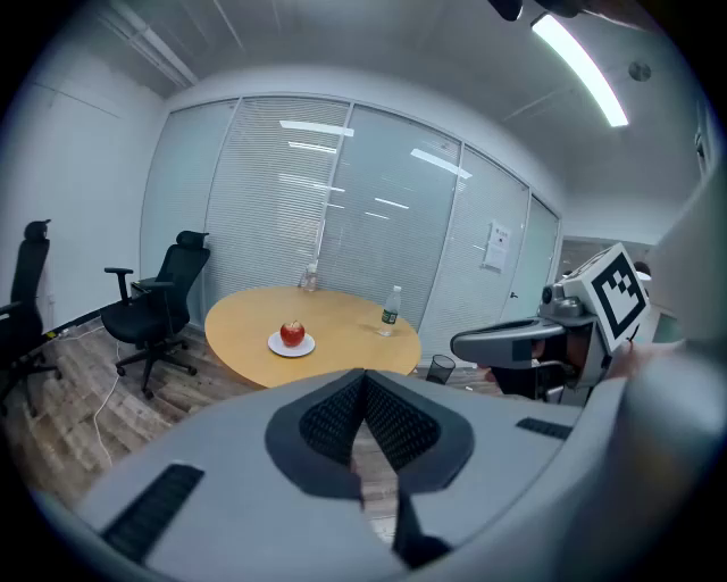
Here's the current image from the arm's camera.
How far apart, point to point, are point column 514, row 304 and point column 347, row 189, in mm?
2312
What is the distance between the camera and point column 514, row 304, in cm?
175.8
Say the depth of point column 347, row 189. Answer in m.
1.239
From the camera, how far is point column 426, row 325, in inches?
63.3
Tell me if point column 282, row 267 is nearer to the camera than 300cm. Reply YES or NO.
YES.
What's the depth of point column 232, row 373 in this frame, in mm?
353
